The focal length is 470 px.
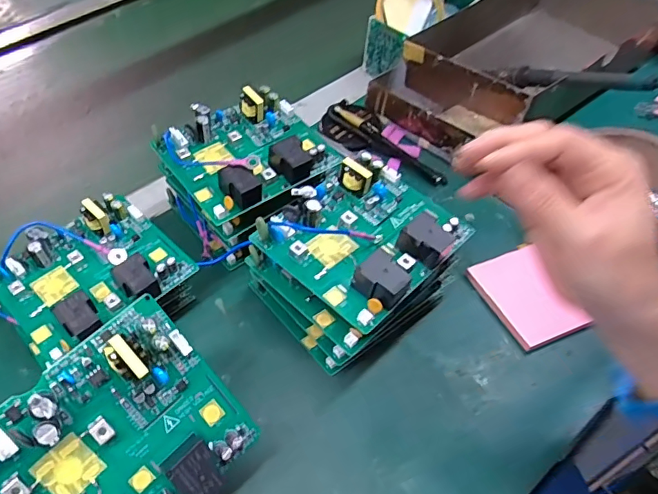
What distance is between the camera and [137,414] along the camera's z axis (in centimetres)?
25.0

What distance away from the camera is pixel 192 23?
710mm

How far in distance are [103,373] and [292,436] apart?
0.494 ft

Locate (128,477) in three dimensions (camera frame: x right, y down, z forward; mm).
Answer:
(-113, 129, 241)

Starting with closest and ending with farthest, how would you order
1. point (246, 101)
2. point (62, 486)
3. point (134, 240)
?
point (62, 486) → point (134, 240) → point (246, 101)

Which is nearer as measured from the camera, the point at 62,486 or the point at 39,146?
the point at 62,486

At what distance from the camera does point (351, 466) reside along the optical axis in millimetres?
325

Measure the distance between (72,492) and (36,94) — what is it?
0.56 m

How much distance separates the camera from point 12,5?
757 millimetres

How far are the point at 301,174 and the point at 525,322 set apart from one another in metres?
0.21

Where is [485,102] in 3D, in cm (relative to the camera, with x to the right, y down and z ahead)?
(15.4, -14.3, 53.1)

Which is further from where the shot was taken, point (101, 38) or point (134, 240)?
point (101, 38)

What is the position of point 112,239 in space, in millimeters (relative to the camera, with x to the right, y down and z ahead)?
(-178, -6, 373)

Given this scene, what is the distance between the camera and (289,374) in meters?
0.37

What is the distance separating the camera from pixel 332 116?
56.3 centimetres

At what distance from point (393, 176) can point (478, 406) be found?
0.19 metres

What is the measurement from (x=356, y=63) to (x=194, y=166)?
32.7 cm

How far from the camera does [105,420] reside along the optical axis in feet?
0.79

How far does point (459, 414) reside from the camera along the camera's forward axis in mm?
362

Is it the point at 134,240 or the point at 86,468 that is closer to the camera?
the point at 86,468

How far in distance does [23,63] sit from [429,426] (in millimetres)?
700

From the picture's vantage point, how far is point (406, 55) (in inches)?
22.38

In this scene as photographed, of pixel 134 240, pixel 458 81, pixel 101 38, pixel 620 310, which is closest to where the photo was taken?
pixel 620 310
